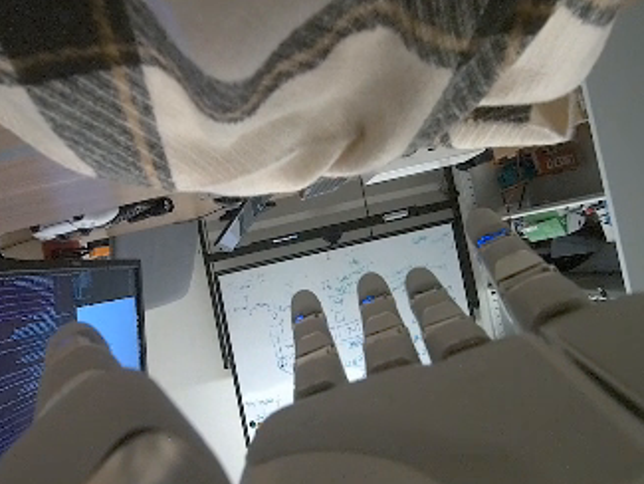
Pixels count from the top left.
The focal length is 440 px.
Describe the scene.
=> A grey robotic hand reaches into an office-like room that appears upside down, with patterned fabric across the top of the view. Behind the fingers is a whiteboard covered in writing, with a lit screen on the left and cluttered shelves on the right.
Kindly provide the distance between the scarf seen at x=288, y=12 and the spot at pixel x=228, y=314.
=> 203.7 cm.
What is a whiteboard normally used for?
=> It is used for writing and drawing notes that can be wiped off.
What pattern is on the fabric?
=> A plaid of cream, dark grey and tan.
